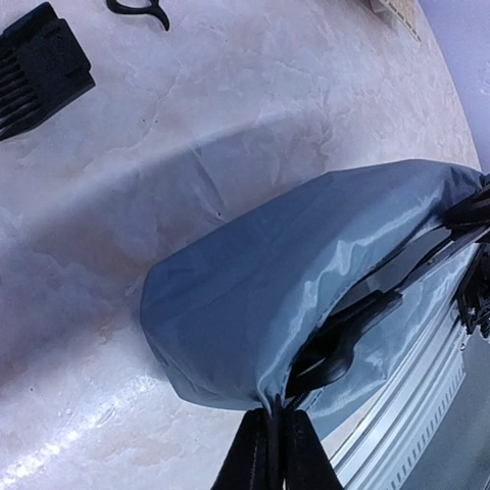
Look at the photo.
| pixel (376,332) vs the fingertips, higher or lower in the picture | higher |
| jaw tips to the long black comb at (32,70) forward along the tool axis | 8 centimetres |
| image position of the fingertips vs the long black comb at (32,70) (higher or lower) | lower |
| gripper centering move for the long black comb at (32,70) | left 11 centimetres / up 10 centimetres |
